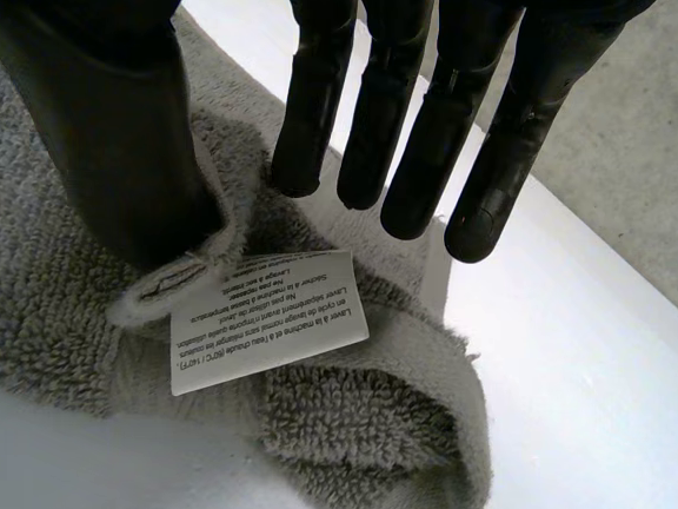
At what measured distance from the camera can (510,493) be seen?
7.11 inches

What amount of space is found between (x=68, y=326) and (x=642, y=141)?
613mm

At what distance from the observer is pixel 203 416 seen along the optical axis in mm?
127

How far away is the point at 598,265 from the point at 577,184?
0.484 ft

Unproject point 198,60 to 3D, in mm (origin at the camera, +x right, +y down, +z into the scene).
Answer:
(-78, -107, 254)

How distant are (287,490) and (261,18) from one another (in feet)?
1.263

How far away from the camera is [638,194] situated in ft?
1.831

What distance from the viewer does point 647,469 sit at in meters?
0.253

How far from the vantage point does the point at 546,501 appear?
19.0 centimetres

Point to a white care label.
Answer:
(266, 317)

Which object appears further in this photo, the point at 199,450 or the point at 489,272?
the point at 489,272

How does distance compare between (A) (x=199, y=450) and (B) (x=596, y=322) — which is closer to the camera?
(A) (x=199, y=450)

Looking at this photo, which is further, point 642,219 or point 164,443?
point 642,219

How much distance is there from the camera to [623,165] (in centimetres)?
55.6

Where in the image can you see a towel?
(354, 418)

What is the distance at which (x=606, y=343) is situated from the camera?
0.341m

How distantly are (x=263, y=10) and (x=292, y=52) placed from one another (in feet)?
0.227

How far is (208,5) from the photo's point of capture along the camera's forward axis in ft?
1.147

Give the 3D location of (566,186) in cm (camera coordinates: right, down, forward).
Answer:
(28.8, -8.6, 59.3)
